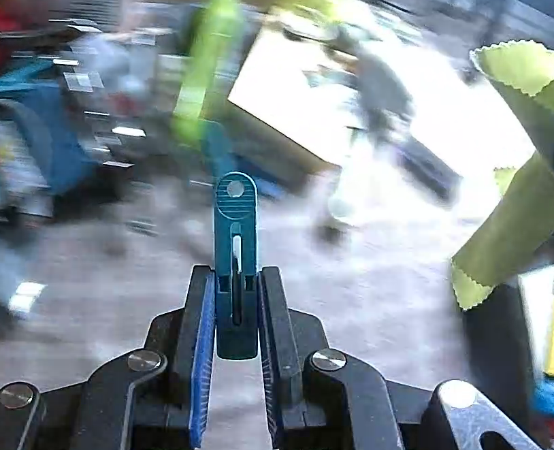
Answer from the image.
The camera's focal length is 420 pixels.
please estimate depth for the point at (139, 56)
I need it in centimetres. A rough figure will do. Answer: 27 centimetres.
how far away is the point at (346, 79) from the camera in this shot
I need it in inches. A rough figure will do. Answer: 13 inches.
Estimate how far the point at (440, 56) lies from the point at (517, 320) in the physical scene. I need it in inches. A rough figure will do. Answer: 12 inches.
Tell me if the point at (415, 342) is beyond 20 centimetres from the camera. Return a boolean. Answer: True
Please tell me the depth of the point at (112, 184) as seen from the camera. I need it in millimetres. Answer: 259 millimetres.
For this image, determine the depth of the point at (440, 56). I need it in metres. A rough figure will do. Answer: 0.43 metres.
